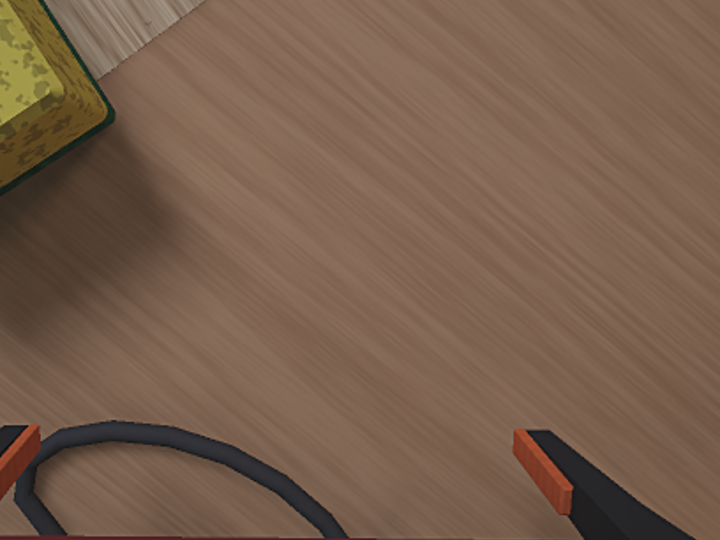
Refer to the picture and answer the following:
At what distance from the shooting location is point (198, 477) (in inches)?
6.05

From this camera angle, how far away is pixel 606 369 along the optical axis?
16.4 centimetres

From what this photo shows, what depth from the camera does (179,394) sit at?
0.150 metres

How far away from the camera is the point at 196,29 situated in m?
0.138

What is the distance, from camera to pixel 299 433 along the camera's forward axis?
0.510 feet

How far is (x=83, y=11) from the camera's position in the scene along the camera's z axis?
13.3cm

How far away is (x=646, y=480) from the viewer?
169 millimetres

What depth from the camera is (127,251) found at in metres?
0.143

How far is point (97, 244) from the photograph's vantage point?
0.142m
